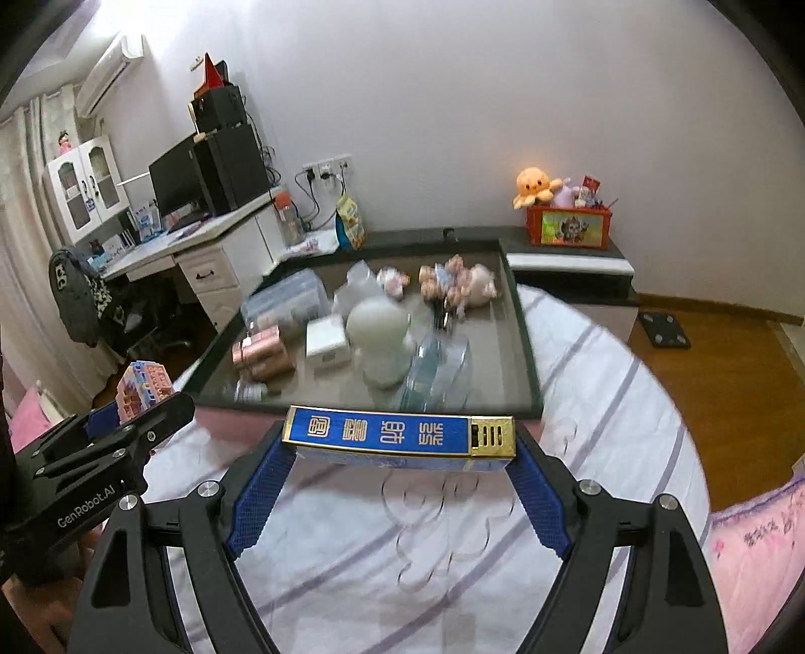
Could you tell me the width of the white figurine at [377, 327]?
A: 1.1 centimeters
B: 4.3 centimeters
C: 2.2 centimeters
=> B
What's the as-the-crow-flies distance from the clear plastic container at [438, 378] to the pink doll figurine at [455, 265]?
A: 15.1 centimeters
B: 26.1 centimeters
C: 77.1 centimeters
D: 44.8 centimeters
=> A
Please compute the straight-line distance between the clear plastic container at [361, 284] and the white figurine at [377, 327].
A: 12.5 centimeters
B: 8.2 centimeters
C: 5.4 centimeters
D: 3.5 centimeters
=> B
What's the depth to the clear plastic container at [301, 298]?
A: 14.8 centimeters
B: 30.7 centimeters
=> B
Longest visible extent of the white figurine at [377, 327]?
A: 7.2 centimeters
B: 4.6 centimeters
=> A
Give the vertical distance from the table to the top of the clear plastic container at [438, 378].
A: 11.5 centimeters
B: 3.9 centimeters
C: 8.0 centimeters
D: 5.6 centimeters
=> D
